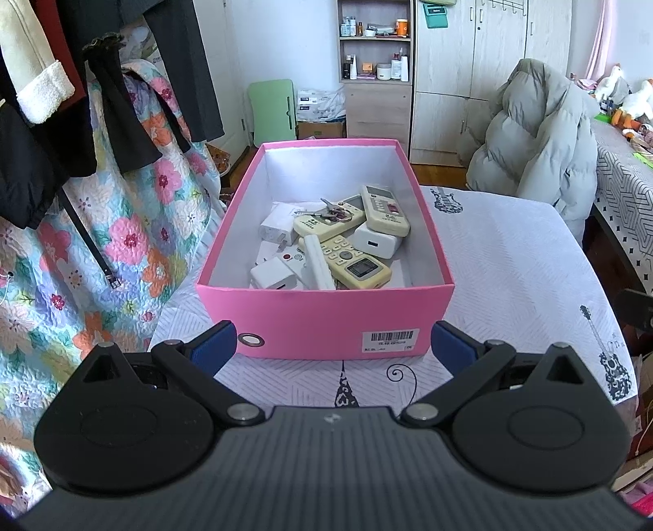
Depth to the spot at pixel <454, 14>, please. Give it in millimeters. 1310 millimeters
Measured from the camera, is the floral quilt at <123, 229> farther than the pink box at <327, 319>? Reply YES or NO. YES
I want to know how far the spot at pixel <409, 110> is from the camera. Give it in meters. 1.834 meters
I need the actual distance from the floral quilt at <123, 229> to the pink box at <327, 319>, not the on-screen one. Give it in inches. 30.3 inches
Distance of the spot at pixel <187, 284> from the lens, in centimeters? 36.7 centimeters
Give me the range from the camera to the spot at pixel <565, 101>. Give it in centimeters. 59.9 centimeters
